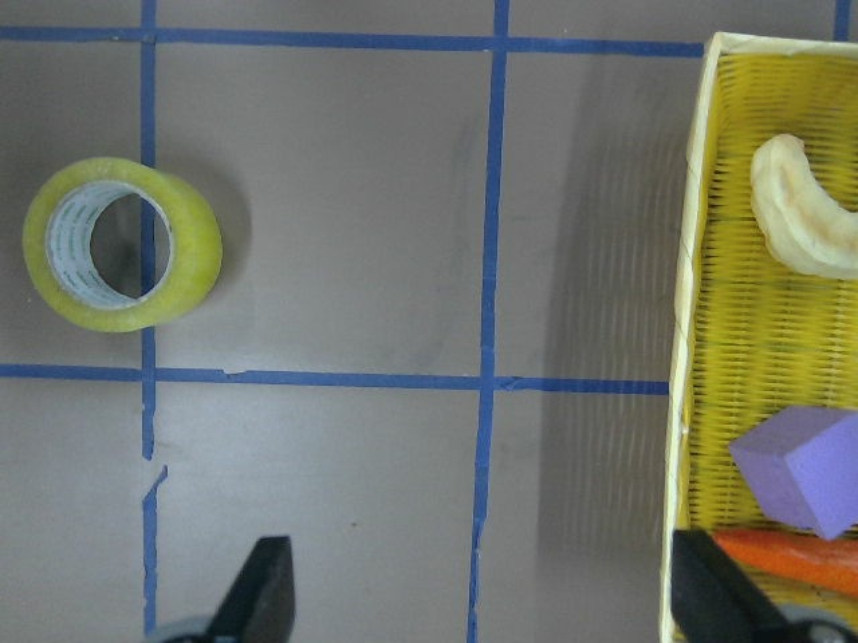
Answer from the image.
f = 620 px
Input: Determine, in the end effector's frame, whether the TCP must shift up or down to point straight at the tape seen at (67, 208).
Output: Up
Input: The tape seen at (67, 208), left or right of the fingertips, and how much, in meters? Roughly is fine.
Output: 0.25m left
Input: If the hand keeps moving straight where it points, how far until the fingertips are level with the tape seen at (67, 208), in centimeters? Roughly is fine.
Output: Roughly 24cm
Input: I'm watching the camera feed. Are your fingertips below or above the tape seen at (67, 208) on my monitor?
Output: Below
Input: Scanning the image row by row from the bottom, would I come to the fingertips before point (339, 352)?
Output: Yes
